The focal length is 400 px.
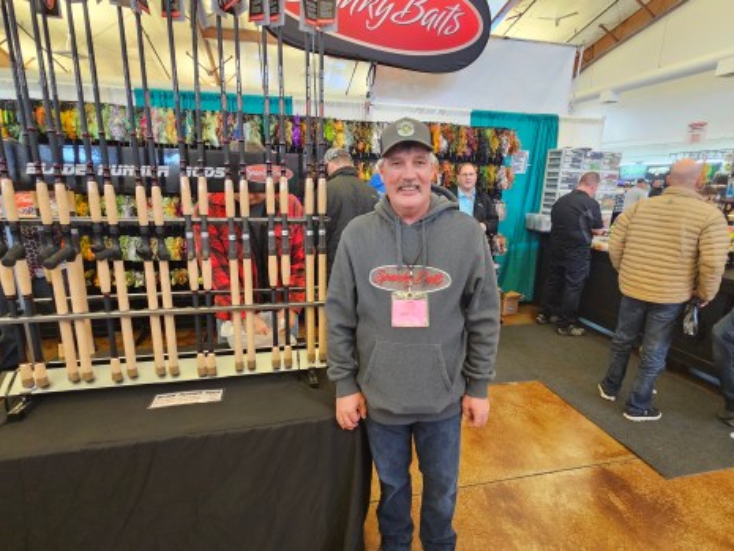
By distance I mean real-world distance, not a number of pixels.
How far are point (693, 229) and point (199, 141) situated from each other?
2508 millimetres

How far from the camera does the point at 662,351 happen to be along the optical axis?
2.44m

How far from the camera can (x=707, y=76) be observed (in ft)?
21.6

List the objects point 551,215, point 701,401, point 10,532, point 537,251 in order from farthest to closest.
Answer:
point 537,251 → point 551,215 → point 701,401 → point 10,532

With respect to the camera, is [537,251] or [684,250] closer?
[684,250]

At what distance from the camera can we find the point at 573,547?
1.68 m

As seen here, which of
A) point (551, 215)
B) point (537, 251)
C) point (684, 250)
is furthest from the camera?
point (537, 251)

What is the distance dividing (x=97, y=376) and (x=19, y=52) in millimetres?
941

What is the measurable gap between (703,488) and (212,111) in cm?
438

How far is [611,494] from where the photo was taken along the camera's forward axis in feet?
6.45

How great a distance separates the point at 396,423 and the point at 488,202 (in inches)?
133

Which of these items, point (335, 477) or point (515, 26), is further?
point (515, 26)

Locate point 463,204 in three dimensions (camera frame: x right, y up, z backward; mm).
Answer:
(951, 698, -3928)

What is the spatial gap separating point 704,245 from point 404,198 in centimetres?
204

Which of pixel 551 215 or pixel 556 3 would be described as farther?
pixel 556 3

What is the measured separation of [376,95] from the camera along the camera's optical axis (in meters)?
4.19

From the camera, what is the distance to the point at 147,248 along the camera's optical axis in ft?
3.92

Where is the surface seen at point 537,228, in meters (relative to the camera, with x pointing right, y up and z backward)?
(2.05, 0.57, -4.77)

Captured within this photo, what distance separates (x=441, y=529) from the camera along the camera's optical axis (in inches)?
54.8

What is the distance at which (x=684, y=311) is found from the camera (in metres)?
3.14

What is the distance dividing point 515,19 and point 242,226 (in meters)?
8.20

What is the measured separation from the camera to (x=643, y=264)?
2.39 metres

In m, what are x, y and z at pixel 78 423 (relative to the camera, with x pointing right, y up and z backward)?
(-0.80, -0.41, -1.15)
